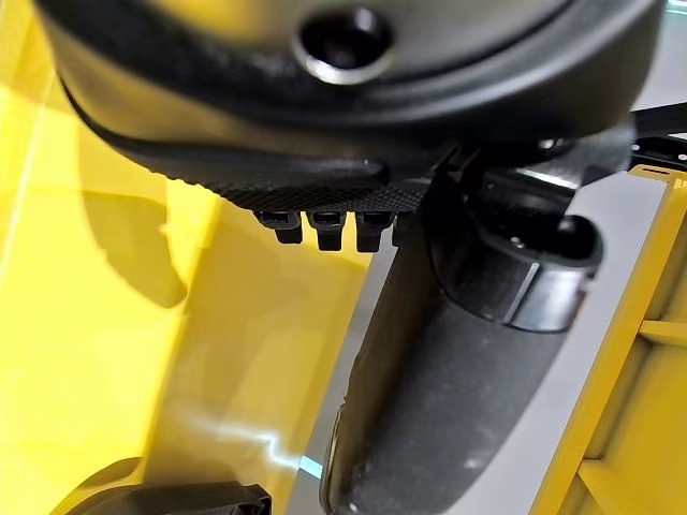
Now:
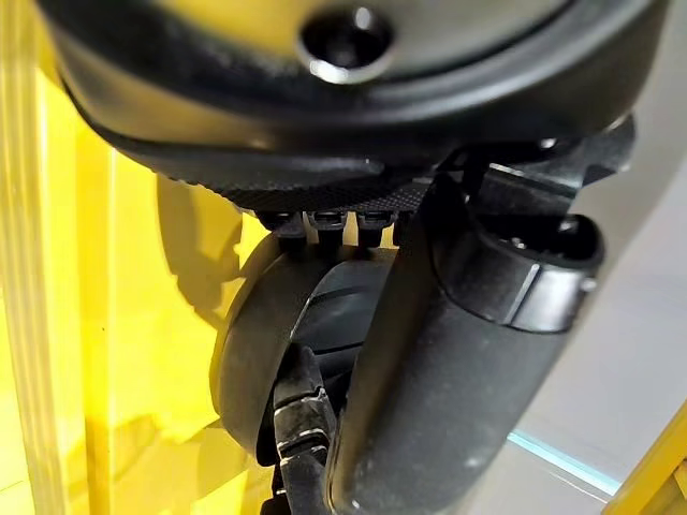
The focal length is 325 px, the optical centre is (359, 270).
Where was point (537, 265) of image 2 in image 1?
on the gripper
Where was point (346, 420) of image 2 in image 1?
on the gripper
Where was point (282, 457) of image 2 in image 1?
out of view
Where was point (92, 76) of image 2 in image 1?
on the gripper
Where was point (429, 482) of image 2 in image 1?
moved
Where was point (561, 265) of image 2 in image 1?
on the gripper
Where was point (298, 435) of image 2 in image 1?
out of view
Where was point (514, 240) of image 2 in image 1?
on the gripper
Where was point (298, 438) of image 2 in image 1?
out of view
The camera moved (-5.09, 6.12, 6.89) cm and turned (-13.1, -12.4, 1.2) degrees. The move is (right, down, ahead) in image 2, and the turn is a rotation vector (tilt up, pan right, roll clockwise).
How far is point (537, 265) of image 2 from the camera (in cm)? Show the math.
Same point in image 1: it moves with the camera, so can't triangulate
Depth by eye: about 4.6 cm
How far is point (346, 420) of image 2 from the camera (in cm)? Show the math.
Same point in image 1: it moves with the camera, so can't triangulate
Depth by eye: about 7.5 cm
